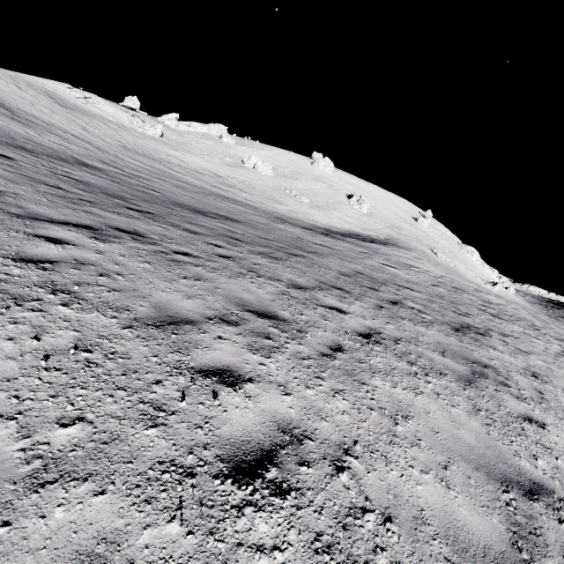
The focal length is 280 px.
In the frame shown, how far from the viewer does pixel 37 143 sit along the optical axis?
611 inches

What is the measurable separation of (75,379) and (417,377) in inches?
197

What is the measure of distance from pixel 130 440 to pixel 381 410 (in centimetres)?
298

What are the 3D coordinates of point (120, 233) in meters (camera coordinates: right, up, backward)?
(-3.68, 1.09, -6.42)

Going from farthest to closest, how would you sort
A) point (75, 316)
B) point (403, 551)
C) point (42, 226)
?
1. point (42, 226)
2. point (75, 316)
3. point (403, 551)

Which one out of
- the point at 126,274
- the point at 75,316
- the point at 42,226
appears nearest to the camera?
the point at 75,316

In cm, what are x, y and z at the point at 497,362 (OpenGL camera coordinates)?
(580, -217, -759)

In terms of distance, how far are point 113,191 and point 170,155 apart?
3990cm

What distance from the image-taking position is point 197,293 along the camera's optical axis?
488 cm

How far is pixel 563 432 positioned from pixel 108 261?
888 cm

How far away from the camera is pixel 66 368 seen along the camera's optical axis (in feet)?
8.41

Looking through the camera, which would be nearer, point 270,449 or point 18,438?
point 18,438

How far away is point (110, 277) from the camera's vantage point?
4.36 meters

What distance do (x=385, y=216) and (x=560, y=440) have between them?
7397cm

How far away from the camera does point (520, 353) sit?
9617mm

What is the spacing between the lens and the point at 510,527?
2807 millimetres

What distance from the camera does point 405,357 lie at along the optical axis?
5.69 metres

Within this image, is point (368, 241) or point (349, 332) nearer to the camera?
point (349, 332)

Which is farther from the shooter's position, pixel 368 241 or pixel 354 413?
pixel 368 241

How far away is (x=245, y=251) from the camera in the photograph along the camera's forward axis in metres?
9.01

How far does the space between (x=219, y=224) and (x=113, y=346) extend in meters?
10.0

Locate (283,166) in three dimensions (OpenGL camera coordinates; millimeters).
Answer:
(334, 29031, -71188)

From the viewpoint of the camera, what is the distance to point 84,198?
330 inches
